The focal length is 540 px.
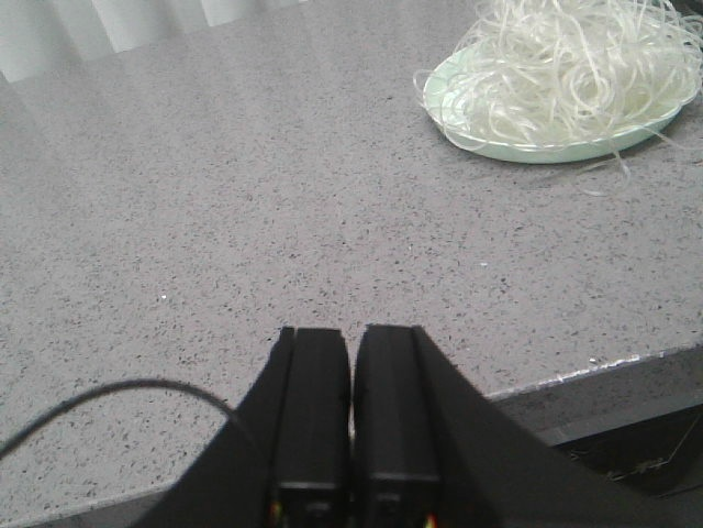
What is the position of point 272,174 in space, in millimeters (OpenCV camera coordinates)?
(-63, -52, 430)

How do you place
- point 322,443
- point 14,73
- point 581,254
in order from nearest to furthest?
point 322,443, point 581,254, point 14,73

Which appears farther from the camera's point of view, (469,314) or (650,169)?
(650,169)

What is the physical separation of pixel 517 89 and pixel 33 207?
1.345 ft

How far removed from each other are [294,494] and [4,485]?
26.2 centimetres

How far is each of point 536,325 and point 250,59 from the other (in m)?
0.497

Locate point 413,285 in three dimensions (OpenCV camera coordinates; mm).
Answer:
(35, 26, 305)

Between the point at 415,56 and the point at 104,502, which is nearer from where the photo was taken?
the point at 104,502

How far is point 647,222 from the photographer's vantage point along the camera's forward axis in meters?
0.303

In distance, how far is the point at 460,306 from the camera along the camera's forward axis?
286 mm

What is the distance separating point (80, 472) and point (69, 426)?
0.031m

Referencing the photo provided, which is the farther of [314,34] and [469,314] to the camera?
[314,34]

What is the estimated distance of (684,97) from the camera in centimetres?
34.6

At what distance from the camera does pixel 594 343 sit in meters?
0.252

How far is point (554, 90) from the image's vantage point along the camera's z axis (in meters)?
0.340

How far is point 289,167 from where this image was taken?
43.2 centimetres

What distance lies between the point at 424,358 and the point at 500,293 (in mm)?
200

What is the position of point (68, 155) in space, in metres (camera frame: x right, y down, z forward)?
(-0.282, -0.083, 0.540)

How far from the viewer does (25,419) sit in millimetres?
291

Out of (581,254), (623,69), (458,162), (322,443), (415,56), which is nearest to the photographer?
(322,443)

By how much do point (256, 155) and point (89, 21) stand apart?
1.476 feet

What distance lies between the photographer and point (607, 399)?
25.5 cm

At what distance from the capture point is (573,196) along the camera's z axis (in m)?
0.333
